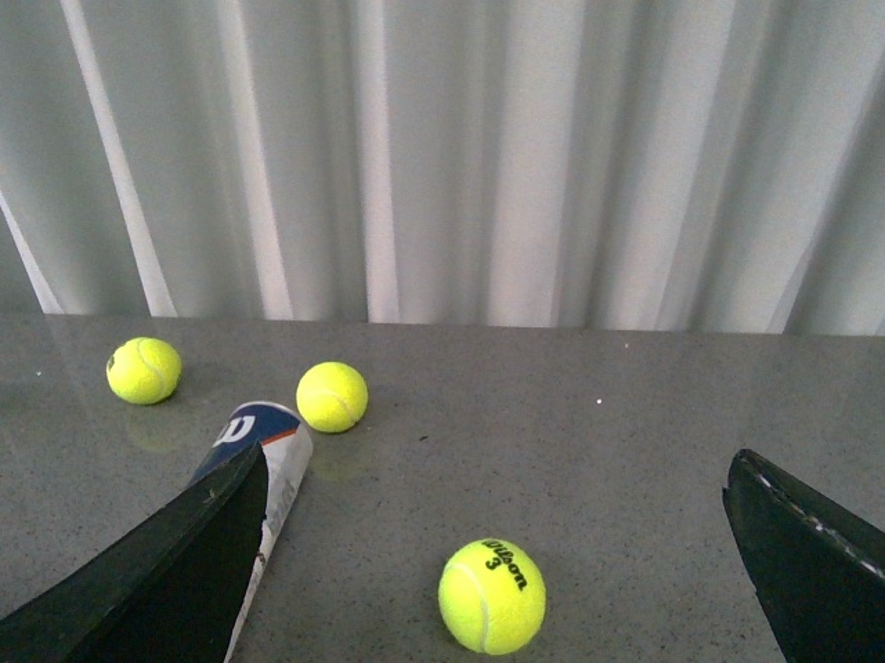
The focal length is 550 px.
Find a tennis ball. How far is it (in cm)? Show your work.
Location: (491, 596)
Endpoints: (444, 621), (540, 573)
Size in pixels = sqrt((540 - 444)^2 + (621 - 573)^2) = 107 px
Real size: about 6.5 cm
Distance from the camera = focal length * real size / size in pixels = 550 * 6.5 / 107 = 33.4 cm
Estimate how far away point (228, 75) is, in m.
0.57
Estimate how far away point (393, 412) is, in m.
0.57
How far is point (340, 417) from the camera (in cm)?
51.4
